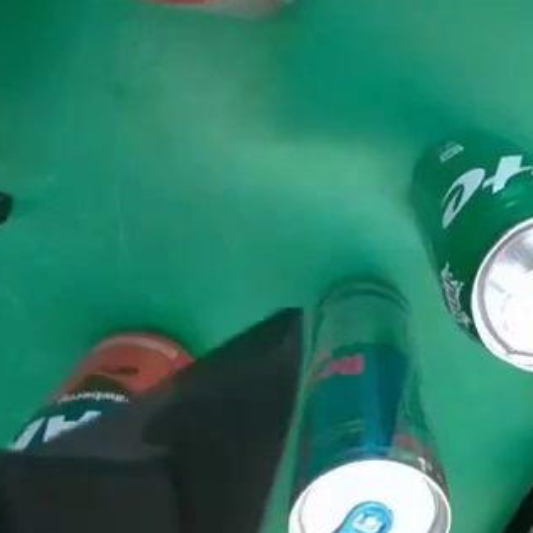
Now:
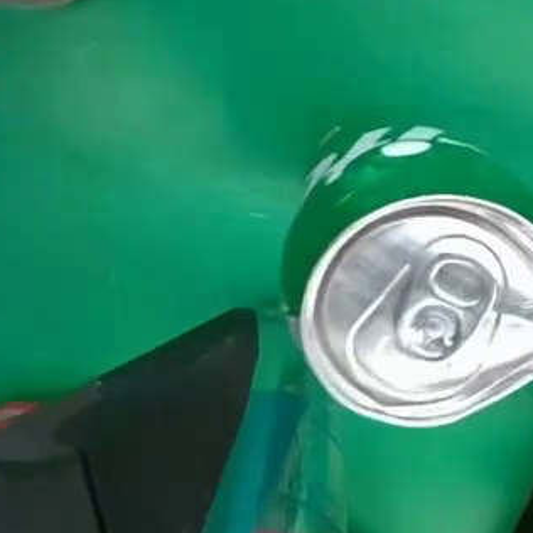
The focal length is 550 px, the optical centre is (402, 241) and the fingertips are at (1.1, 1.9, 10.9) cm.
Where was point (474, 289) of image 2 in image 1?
out of view
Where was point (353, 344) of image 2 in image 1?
[500, 304]
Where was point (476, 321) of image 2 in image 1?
out of view
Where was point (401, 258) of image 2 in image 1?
out of view
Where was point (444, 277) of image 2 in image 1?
out of view
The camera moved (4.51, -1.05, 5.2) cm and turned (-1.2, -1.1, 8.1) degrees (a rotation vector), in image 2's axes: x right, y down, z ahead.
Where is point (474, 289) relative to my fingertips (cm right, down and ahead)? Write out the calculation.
Match in image 1: out of view, so can't triangulate
Estimated depth ≈ 11.5 cm
Right of the camera = (x − centre x) × depth / focal length = (474 − 402) × 11.5 / 550 = 1.5 cm
Down from the camera = (y − centre y) × depth / focal length = (289 − 241) × 11.5 / 550 = 1.0 cm
Offset = (right, down, depth) − fingertips = (1.5, 1.0, 11.5) − (1.1, 1.9, 10.9) = (0.4, -0.9, 0.6) cm
Between the fingers? maybe
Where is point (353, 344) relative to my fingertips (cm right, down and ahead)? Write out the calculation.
Match in image 1: (500, 304)
Lens distortion: small
Corrected for the turn = (500, 304) rotated by (1.2, 1.1, -8.1) degrees = (518, 277)
Disparity in x = 518 − 353 = 165 px
Pixels from centre = 518 − 402 = 116 px
Depth = (focal length × move right − pixels from centre × move ahead) / disparity = (550 × 4.51 − 116 × 5.2) / 165 = (2480.5 − 603.2) / 165 = 1877.3 / 165 = 11.4 cm
Right of the camera = (x − centre x) × depth / focal length = (353 − 402) × 11.4 / 550 = -1.0 cm
Down from the camera = (y − centre y) × depth / focal length = (344 − 241) × 11.4 / 550 = 2.1 cm
Offset = (right, down, depth) − fingertips = (-1.0, 2.1, 11.4) − (1.1, 1.9, 10.9) = (-2.1, 0.2, 0.5) cm
Between the fingers? maybe
